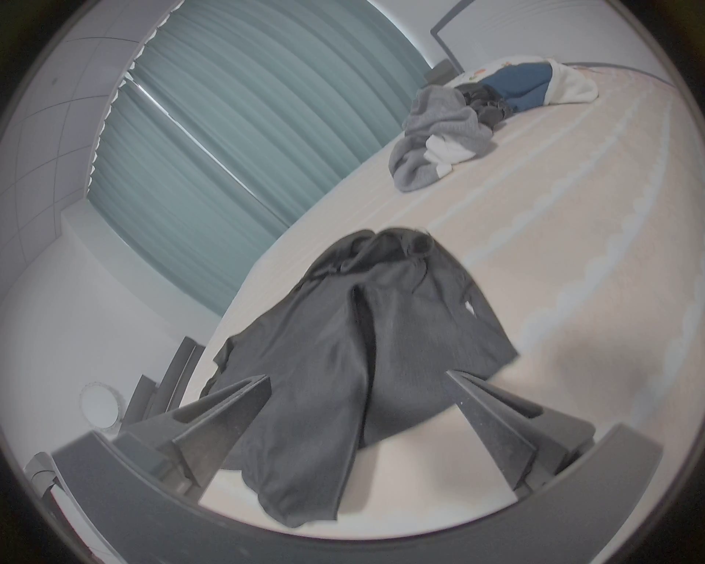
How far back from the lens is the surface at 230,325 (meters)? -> 0.636 m
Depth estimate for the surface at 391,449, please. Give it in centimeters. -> 9.3 cm
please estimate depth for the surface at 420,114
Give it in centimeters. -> 27.9 cm
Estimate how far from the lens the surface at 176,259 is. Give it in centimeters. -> 163.1 cm
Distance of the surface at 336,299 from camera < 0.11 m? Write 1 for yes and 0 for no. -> 0
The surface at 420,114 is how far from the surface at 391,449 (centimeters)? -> 48.0 cm
